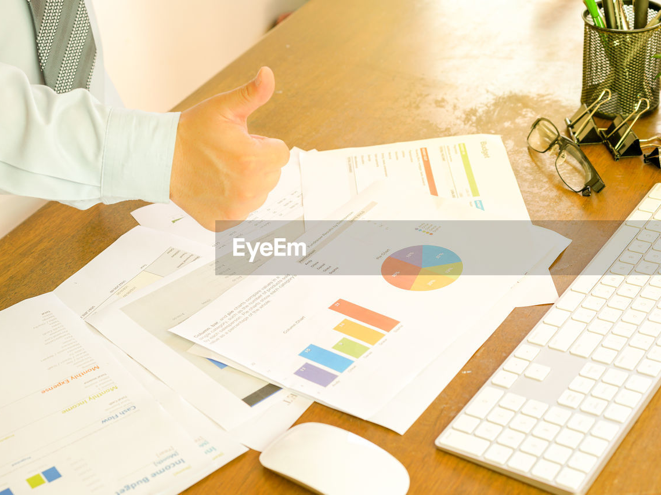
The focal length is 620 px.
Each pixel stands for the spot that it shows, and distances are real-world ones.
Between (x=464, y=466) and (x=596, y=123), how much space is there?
623mm

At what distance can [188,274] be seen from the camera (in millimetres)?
764

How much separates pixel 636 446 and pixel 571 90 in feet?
2.18

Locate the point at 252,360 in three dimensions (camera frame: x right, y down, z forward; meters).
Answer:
(-0.08, 0.11, 0.62)

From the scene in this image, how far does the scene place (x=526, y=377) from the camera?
570mm

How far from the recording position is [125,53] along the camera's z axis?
1.94 m

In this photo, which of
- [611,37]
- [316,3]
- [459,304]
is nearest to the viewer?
[459,304]

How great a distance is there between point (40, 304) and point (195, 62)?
5.58ft

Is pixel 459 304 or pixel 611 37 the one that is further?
pixel 611 37

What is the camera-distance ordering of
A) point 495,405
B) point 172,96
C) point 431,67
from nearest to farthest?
point 495,405
point 431,67
point 172,96

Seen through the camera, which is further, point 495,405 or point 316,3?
point 316,3

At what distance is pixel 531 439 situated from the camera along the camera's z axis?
1.68 feet

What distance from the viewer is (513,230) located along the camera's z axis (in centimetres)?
75

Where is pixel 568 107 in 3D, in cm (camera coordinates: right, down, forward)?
(37, -22, 97)

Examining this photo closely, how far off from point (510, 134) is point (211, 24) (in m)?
1.65

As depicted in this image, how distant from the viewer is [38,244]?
855mm

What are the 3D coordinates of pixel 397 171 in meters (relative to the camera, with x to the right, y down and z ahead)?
(0.10, -0.11, 0.89)

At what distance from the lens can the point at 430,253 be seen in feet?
2.37

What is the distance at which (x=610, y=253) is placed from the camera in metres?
0.69

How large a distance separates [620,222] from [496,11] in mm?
687

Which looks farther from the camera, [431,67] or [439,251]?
[431,67]

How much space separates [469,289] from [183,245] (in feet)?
1.25

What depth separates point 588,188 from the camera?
80 cm
